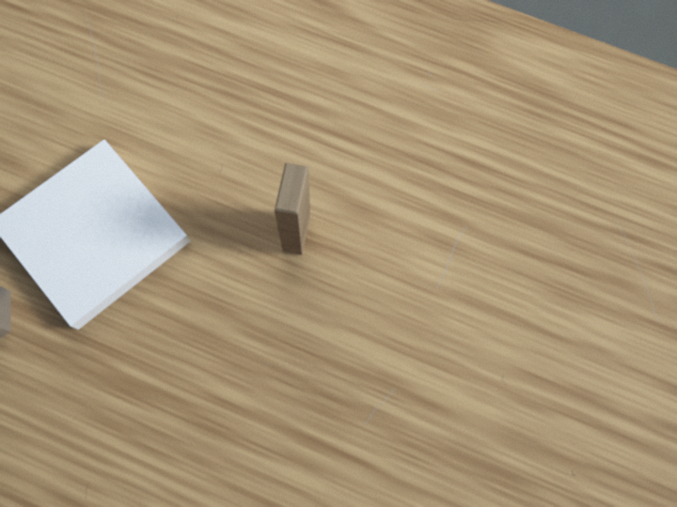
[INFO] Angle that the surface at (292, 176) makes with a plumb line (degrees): 90
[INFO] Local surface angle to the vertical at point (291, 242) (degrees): 0
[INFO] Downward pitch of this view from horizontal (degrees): 74
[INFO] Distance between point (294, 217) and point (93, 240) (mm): 102
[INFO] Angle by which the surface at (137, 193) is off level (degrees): 0
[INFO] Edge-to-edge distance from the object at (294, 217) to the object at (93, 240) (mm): 43
